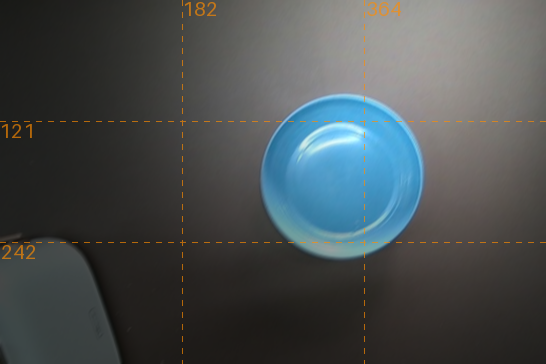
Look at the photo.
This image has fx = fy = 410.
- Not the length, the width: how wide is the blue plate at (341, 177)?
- ~19.9 centimetres
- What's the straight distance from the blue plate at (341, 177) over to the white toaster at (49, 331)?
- ~37.3 centimetres
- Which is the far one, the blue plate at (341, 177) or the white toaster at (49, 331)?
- the blue plate
